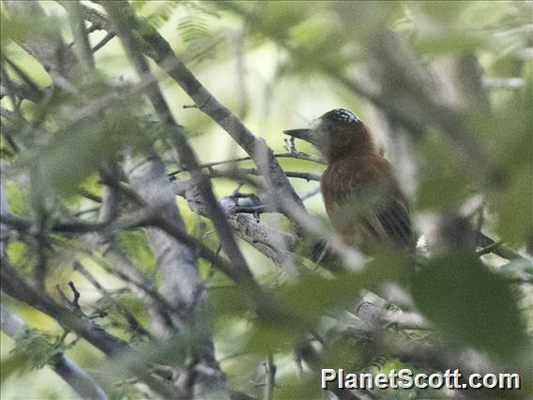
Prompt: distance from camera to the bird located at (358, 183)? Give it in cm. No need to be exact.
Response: That's 51 centimeters.

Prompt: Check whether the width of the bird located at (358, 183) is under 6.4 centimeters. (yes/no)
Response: yes

